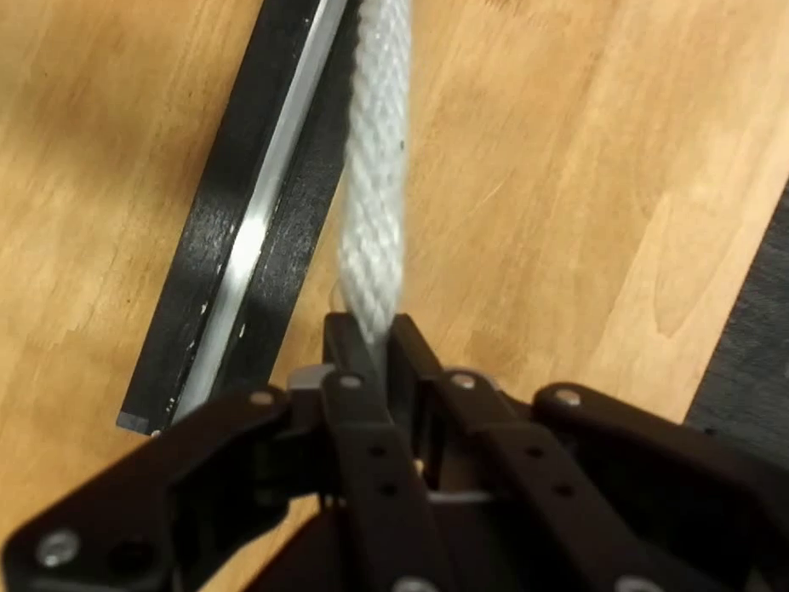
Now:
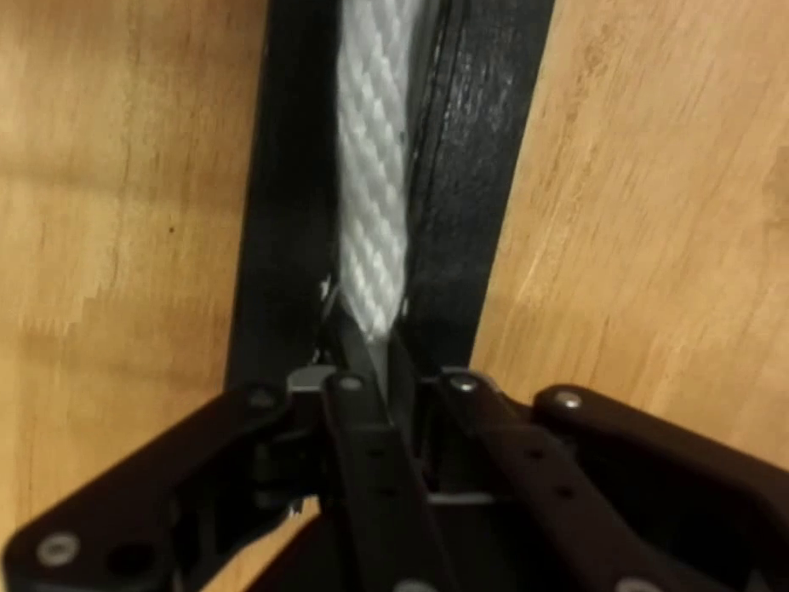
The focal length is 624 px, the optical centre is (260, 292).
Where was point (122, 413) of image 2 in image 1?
[69, 407]
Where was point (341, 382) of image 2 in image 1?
on the gripper
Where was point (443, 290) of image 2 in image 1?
[256, 349]
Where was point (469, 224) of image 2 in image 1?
[273, 318]
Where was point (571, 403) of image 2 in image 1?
on the gripper
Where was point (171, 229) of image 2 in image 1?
[128, 300]
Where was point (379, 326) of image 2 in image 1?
moved
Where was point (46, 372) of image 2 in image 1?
[30, 370]
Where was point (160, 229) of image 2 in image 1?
[122, 299]
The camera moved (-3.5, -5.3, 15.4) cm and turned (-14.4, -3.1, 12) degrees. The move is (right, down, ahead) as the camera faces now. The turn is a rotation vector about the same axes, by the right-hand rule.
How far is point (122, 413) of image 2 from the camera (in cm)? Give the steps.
Same point in image 1: (69, 407)
Lens distortion: small
With the camera's turn undone = (69, 407) rotated by (14.4, 3.1, -12) degrees = (120, 282)
Shift in y = 282 - 413 = -131 px
Pixels from centre = 282 - 292 = -10 px
Depth = (focal length · move down - pixels from centre · move ahead) / shift = (624 · (-5.3) - (-10) · 15.4) / (-131) = (-3307.2 - (-154)) / (-131) = -3153.2 / (-131) = 24.1 cm
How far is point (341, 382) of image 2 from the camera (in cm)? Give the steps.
Same point in image 1: it moves with the camera, so can't triangulate
Depth by eye ≈ 12.8 cm
